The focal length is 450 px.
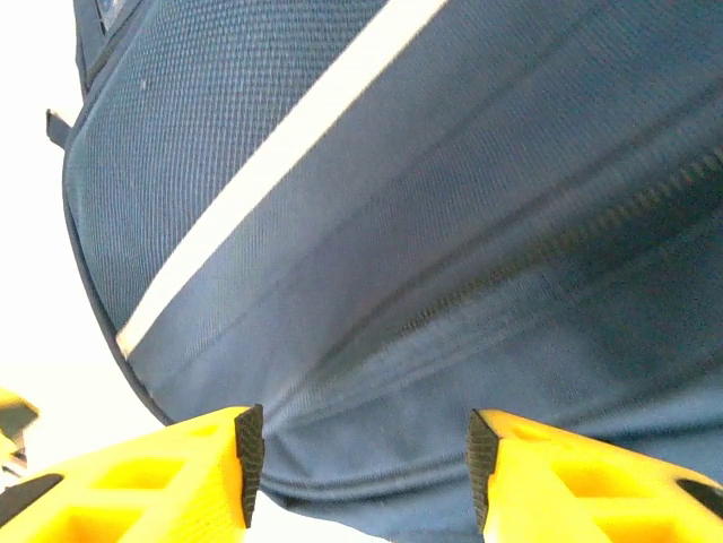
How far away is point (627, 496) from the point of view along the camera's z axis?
0.07 meters

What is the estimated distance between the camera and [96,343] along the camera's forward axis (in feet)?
1.40

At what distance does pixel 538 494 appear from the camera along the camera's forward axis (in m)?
0.06

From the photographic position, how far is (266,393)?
0.15 meters

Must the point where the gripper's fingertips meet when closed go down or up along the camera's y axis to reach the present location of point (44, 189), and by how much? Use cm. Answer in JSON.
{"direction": "up", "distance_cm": 11.8}

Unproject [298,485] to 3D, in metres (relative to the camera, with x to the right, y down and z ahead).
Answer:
(-0.022, 0.079, 0.163)

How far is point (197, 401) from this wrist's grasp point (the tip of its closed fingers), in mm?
94

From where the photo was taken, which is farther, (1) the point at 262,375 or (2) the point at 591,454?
(1) the point at 262,375

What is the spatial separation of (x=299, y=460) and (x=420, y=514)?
4.6 cm

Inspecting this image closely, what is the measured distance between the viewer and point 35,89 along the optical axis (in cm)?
43.9

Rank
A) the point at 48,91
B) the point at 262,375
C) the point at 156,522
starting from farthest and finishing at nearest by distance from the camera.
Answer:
the point at 48,91
the point at 262,375
the point at 156,522

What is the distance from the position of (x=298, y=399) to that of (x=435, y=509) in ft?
0.20

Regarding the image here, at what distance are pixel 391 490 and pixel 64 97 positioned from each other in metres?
0.46

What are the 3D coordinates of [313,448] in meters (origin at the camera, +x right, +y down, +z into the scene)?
(-0.016, 0.061, 0.153)

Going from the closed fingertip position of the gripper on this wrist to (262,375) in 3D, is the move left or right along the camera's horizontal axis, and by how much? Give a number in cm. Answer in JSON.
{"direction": "left", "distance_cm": 3.3}

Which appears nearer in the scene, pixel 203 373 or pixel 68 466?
pixel 68 466

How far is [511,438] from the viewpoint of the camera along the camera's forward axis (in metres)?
0.08

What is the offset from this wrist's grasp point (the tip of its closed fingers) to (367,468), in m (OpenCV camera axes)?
(0.001, 0.032, 0.053)

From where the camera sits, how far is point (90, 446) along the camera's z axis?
0.46 m

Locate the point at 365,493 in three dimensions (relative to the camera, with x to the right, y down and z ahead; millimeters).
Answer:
(2, 78, 155)

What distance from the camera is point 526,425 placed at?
0.08 m

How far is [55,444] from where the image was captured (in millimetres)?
508

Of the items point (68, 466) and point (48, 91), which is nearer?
point (68, 466)

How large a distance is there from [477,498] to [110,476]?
6.7 centimetres

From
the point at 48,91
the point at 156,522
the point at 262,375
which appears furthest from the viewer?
the point at 48,91

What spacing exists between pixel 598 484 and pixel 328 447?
0.10 m
